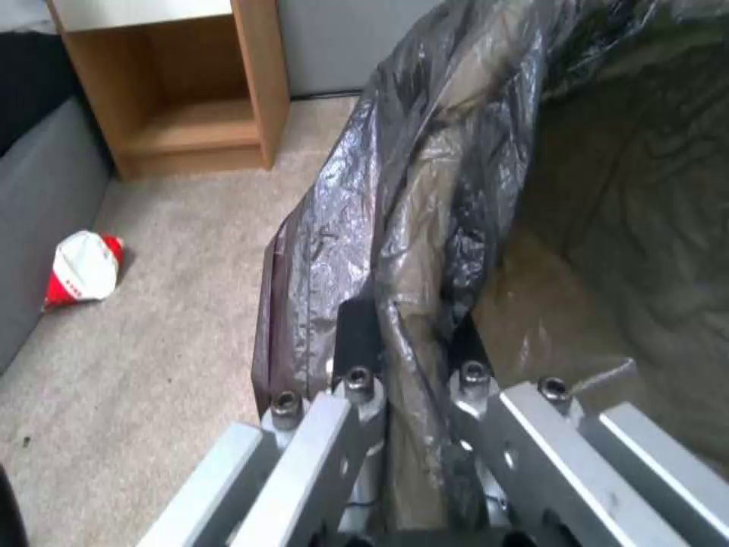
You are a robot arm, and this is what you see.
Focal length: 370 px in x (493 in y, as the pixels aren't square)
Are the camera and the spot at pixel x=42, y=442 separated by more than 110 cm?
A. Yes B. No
B
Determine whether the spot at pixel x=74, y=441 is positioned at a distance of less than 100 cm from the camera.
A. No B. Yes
B
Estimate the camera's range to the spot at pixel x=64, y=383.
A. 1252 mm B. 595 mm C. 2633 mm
B
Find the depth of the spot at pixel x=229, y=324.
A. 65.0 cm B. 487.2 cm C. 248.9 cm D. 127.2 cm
A
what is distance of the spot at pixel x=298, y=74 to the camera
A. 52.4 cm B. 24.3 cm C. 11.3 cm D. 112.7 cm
D
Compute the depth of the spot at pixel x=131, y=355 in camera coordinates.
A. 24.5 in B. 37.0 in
A
